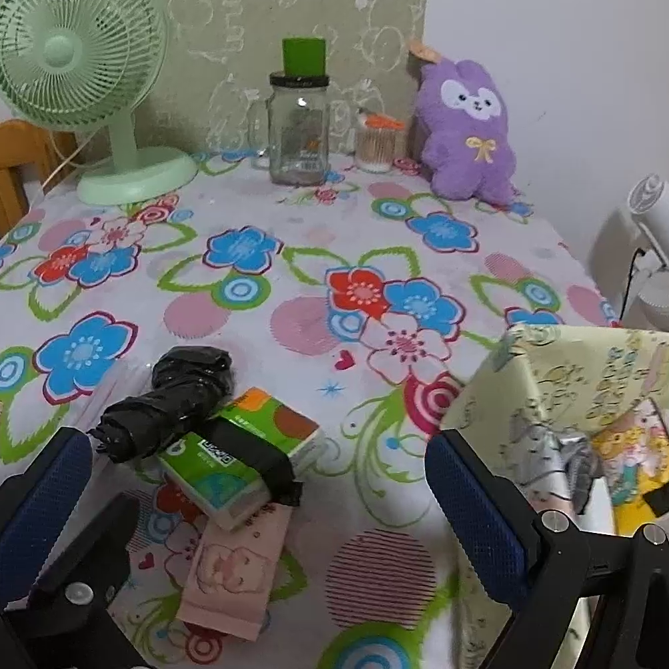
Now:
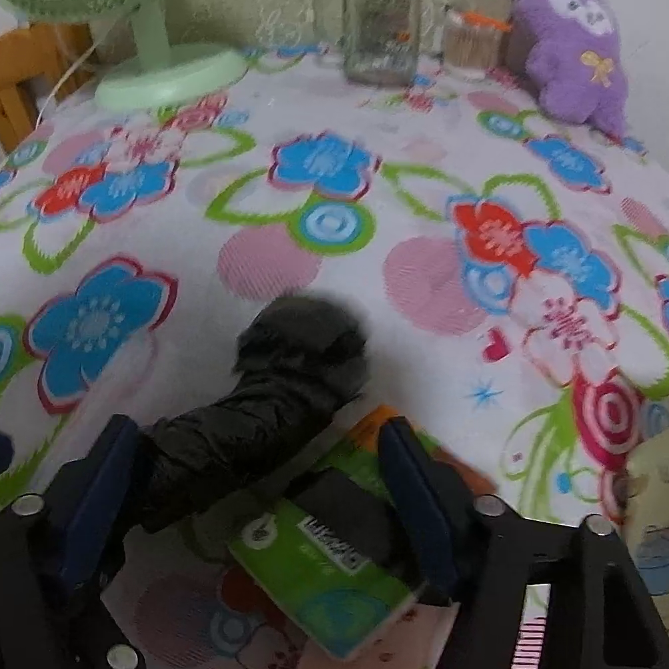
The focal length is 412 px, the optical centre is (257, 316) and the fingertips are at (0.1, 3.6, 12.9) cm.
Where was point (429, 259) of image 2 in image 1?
[304, 310]
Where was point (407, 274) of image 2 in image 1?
[286, 320]
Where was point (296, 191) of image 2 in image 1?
[220, 269]
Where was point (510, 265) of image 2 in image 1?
[363, 311]
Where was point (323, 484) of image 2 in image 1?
[215, 426]
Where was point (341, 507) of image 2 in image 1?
[227, 439]
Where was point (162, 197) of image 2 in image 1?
[128, 272]
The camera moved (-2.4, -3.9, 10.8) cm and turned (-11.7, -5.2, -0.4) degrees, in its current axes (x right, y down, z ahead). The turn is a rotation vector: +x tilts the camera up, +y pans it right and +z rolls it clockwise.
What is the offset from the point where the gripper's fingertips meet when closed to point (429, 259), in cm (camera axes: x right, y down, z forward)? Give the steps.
Match in image 1: (304, 310)
Lens distortion: too large to triangulate
Depth by eye ≈ 20.0 cm
Right of the camera ≈ 9.0 cm
Down from the camera ≈ -3.0 cm
From the fingertips = (right, down, depth) - fingertips = (9.0, -3.0, 20.0) - (0.1, 3.6, 12.9) = (8.9, -6.6, 7.1) cm
Would closing now pinch that exact spot? no
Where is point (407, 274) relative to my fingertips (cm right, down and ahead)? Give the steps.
Match in image 1: (286, 320)
Lens distortion: too large to triangulate
Depth by eye ≈ 19.6 cm
Right of the camera ≈ 7.5 cm
Down from the camera ≈ -2.1 cm
From the fingertips = (right, down, depth) - fingertips = (7.5, -2.1, 19.6) - (0.1, 3.6, 12.9) = (7.4, -5.7, 6.7) cm
Would closing now pinch that exact spot? no
